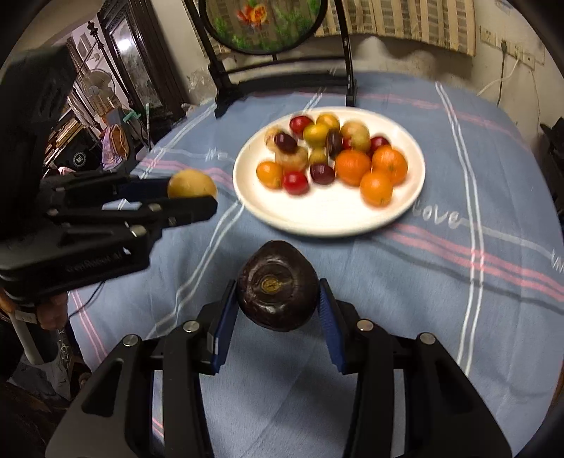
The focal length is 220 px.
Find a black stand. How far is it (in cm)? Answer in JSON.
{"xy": [230, 93], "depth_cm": 50.8}
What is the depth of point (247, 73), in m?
1.076
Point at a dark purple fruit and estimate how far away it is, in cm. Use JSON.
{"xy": [284, 142], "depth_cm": 25.5}
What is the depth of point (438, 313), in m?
0.153
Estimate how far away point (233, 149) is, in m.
0.372
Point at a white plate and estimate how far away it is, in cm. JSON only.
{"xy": [333, 210], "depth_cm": 24.3}
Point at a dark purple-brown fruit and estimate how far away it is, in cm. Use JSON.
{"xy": [277, 283], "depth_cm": 10.6}
